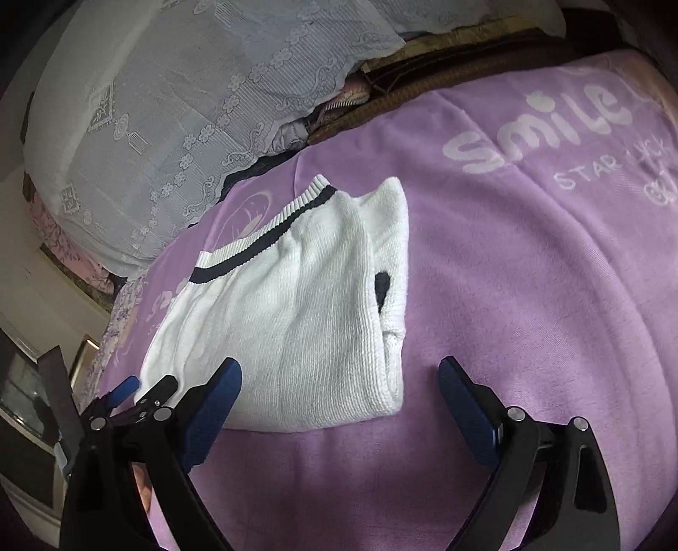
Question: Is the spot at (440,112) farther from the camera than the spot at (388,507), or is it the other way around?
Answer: the spot at (440,112)

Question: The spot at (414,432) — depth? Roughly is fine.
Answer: approx. 10 cm

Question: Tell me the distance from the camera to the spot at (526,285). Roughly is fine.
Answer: approx. 11 cm

